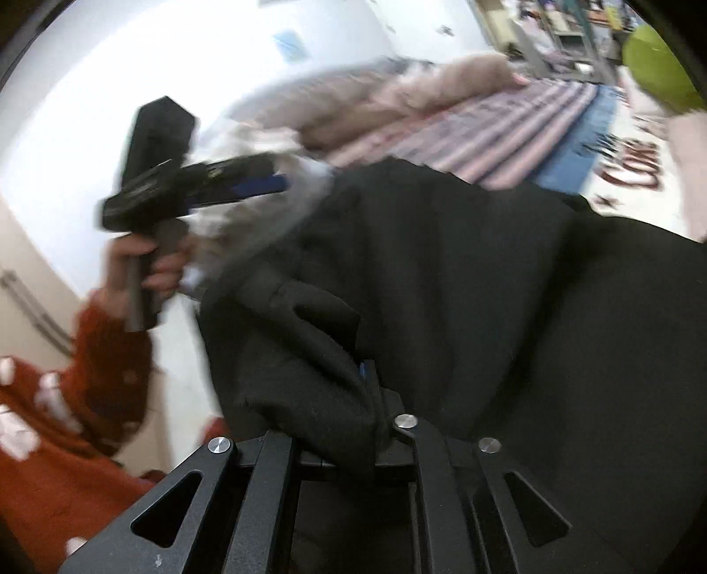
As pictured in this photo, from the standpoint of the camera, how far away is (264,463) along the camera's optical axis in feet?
0.205

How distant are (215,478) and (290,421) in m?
0.031

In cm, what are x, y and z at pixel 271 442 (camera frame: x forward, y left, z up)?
(7.2, 2.3, -4.3)

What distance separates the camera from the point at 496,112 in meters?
0.500

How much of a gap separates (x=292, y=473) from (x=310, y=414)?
21 mm

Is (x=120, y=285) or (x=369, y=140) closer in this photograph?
(x=120, y=285)

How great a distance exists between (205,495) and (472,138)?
1.991ft

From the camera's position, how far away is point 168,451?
84.4 cm

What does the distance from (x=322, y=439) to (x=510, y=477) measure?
0.190 ft

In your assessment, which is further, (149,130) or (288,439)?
(149,130)

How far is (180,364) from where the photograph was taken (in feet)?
4.171

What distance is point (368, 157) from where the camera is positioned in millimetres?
573

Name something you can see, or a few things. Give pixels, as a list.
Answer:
- black garment (442,274)

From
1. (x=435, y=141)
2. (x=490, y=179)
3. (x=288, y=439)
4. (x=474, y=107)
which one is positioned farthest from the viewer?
(x=474, y=107)

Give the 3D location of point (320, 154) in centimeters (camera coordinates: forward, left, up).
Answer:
(77.3, 9.0, 46.1)

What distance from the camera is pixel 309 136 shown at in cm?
73.1

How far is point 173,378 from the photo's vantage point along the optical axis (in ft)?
4.037

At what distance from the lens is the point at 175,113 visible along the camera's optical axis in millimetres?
158
